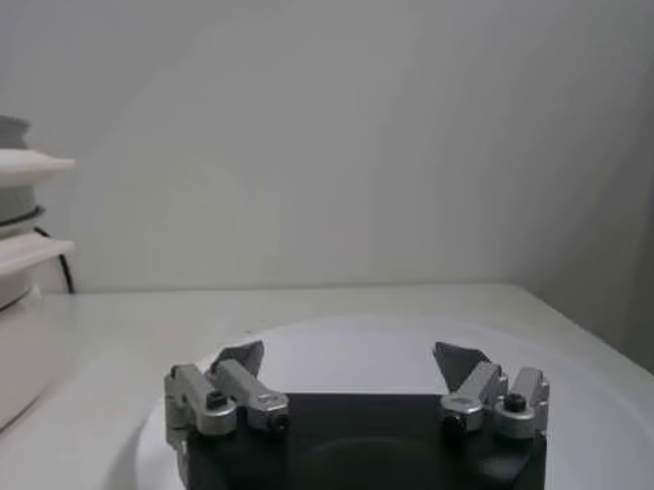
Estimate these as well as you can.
Looking at this photo, what's the depth of the surface at 296,67? (Unit: centimetres)
around 58.1 centimeters
Which has the lower depth value, the surface at 92,413 or the surface at 642,334?
the surface at 92,413
How much depth separates the surface at 422,356 from the surface at 98,225? (Unit: centimetres)
around 19.8 centimeters
